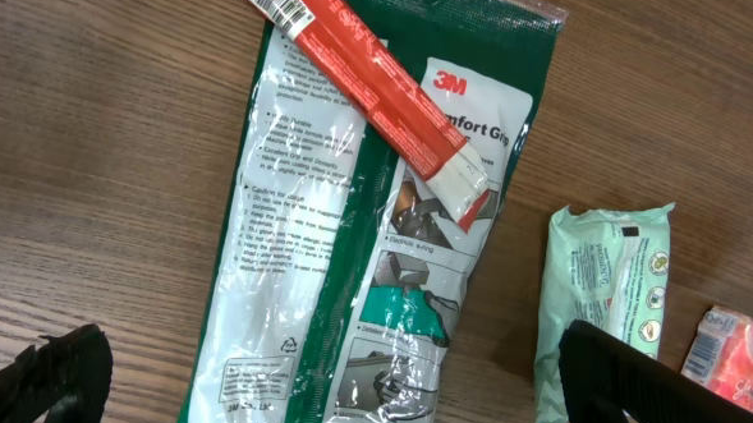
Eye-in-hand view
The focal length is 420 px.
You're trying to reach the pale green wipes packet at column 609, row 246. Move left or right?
right
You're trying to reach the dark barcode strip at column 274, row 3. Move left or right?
left
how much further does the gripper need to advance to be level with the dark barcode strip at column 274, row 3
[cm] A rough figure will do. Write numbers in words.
twelve centimetres
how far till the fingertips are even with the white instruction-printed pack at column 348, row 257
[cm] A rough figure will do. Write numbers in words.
ten centimetres
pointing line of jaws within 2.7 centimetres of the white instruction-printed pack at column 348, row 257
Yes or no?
no
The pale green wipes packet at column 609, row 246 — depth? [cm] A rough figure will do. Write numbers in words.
twenty-one centimetres
